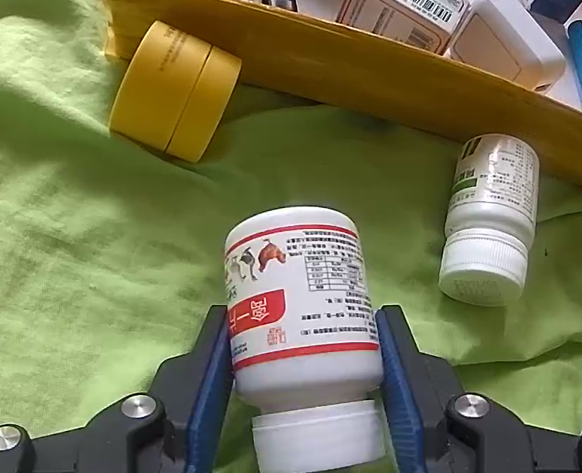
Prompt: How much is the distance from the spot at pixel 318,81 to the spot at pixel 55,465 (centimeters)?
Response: Straight line: 14.5 cm.

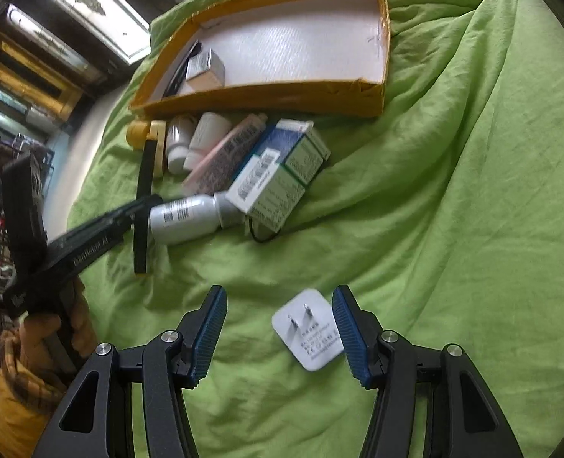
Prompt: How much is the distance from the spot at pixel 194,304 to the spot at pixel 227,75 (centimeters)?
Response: Straight line: 25.7 cm.

